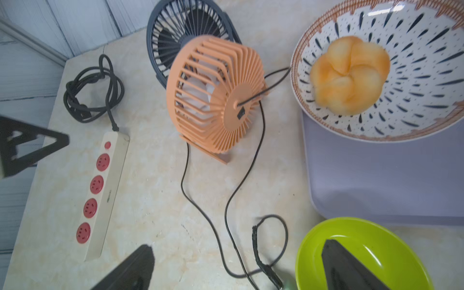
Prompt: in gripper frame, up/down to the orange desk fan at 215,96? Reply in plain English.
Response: Looks like 2.5 inches up.

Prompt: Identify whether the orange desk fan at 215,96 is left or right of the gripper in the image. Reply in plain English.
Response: left

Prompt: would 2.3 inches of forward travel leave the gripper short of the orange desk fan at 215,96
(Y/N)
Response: Y

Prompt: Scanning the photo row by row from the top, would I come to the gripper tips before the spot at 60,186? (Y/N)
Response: N.

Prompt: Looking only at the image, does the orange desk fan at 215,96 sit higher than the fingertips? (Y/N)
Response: Y.

